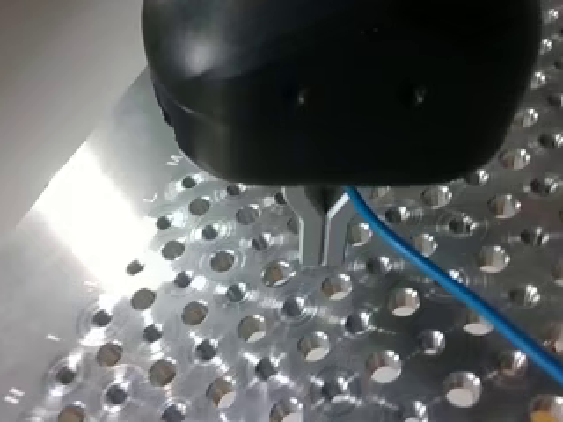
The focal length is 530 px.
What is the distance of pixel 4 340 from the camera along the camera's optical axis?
0.18 m

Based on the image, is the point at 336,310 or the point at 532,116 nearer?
the point at 336,310

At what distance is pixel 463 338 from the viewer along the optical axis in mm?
143

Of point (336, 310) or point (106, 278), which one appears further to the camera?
point (106, 278)

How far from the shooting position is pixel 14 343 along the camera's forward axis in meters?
0.18

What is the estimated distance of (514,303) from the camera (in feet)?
0.48

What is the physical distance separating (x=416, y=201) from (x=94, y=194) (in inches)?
4.98

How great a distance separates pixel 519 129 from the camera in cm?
18.5

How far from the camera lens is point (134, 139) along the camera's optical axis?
23.3 centimetres

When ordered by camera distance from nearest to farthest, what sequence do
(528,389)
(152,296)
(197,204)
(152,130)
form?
(528,389) → (152,296) → (197,204) → (152,130)

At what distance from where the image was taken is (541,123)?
0.18 m

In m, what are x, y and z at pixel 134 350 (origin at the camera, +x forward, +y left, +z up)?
(0.165, 0.046, -0.043)

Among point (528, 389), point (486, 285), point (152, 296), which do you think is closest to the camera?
point (528, 389)

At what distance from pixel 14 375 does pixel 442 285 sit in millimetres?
136

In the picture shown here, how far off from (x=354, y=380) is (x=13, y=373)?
0.358 ft

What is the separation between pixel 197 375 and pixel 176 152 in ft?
0.33

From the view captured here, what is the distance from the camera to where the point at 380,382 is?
0.462ft

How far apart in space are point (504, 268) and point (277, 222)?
73mm

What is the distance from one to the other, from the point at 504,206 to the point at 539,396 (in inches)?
2.37

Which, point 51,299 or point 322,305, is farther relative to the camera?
point 51,299

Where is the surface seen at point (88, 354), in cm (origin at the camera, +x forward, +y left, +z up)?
(16.8, 6.1, -4.5)

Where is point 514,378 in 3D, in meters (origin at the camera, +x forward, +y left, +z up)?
(0.134, -0.059, -0.042)

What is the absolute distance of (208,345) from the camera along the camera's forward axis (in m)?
0.16
